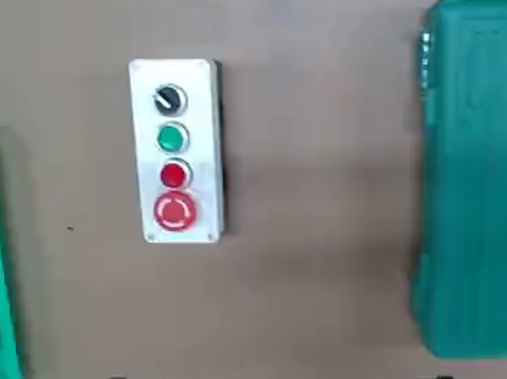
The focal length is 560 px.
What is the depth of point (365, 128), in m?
0.568
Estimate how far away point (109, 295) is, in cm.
62.0
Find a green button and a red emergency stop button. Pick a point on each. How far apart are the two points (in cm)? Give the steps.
Green button: at (173, 135), depth ≈ 49.5 cm
Red emergency stop button: at (175, 207), depth ≈ 50.7 cm
Offset in the image plane ≈ 6.4 cm
Depth offset = 50.7 - 49.5 = 1.2 cm
Straight-line distance = √(offset in the image plane² + depth offset²) = √(6.4² + 1.2²) = 6.5 cm
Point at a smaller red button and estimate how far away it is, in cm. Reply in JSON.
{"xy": [175, 171], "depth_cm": 50.3}
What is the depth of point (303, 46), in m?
0.547
